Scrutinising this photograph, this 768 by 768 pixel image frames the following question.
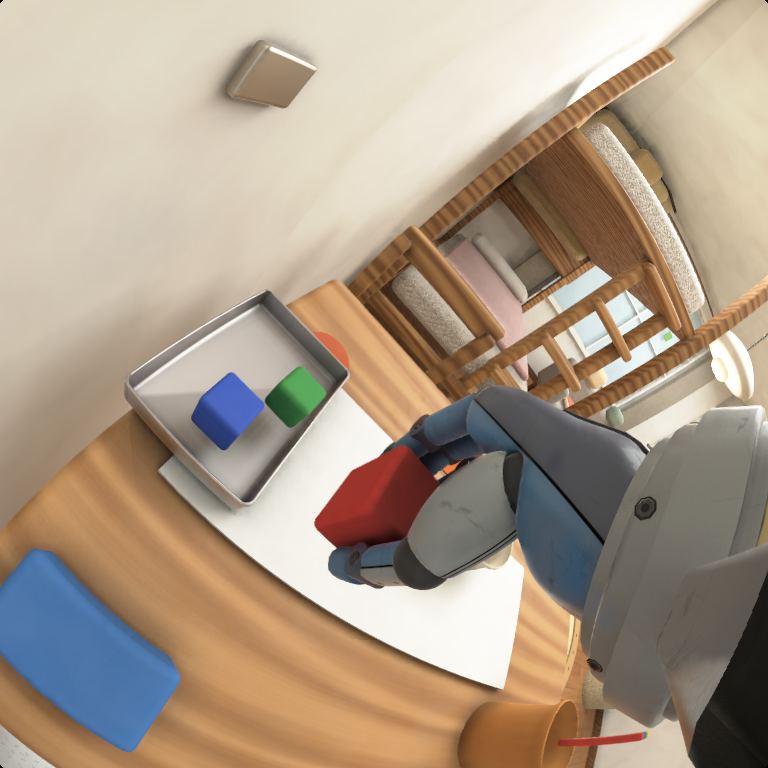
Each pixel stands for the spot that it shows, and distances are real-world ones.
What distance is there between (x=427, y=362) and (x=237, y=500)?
145.7 cm

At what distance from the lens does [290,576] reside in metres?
0.23

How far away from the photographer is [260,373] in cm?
31.4

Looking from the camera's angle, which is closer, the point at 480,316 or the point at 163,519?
the point at 163,519

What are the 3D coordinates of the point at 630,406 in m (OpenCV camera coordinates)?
(3.335, 0.304, 3.527)

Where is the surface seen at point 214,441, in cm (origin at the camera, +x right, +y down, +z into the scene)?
(-12.6, 4.3, 21.8)

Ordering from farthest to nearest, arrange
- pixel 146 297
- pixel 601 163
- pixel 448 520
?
pixel 601 163, pixel 146 297, pixel 448 520

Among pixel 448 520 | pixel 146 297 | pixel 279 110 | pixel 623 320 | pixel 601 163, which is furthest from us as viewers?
pixel 623 320

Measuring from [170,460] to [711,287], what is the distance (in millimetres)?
4824

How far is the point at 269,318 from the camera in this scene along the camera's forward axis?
0.36 metres

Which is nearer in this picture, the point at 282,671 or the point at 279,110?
the point at 282,671

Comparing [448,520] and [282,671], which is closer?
[448,520]

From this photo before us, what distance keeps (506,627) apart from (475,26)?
2.720 ft

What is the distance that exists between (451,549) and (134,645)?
19.8 cm

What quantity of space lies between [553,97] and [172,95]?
1.44m

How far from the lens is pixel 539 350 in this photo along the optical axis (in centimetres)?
385.2

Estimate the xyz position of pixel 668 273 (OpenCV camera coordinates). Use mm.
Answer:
(1238, -481, 977)

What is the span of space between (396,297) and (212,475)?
7.774 ft

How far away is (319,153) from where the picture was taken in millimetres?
341

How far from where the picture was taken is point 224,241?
1.183ft

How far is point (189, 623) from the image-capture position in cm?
16.5

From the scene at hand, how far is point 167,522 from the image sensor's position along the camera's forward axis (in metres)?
0.20

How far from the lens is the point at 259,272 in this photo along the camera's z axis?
556mm
